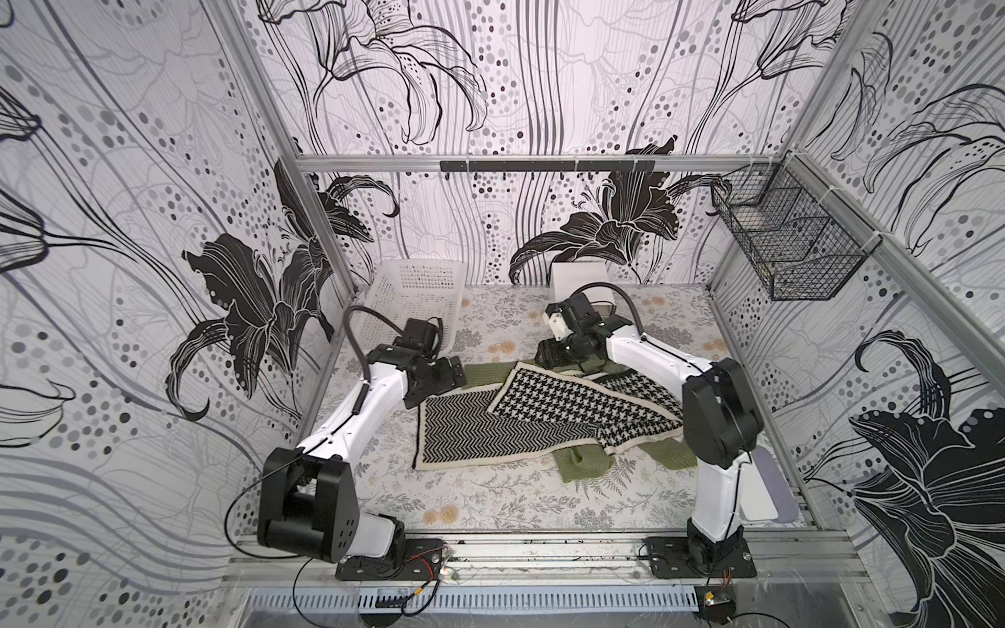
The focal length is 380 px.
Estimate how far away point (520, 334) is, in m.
1.11
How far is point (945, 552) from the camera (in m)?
0.60
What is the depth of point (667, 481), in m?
0.85
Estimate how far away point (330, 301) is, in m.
1.16
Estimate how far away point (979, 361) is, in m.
0.53
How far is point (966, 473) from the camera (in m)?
0.58
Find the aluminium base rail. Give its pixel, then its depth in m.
(771, 554), 0.764 m
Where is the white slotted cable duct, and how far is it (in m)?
(637, 598), 0.710 m
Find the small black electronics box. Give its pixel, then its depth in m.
(717, 603), 0.723 m
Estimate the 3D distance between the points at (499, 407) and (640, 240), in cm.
65.2
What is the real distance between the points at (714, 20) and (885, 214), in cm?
48.6
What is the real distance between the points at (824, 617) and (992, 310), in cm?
58.3
